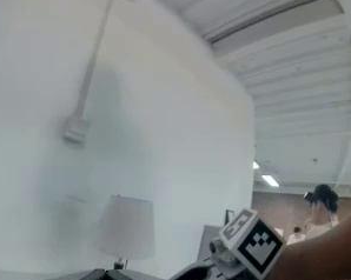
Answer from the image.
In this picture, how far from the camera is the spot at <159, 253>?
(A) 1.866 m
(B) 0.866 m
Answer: B
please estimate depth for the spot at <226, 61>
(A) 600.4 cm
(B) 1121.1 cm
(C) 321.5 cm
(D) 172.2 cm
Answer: D
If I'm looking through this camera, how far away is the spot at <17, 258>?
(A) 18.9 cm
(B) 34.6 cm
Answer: B
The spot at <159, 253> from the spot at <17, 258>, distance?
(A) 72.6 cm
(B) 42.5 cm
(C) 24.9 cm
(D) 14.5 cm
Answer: A
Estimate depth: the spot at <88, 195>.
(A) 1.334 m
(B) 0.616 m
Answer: B
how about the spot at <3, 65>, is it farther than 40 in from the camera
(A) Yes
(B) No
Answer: B
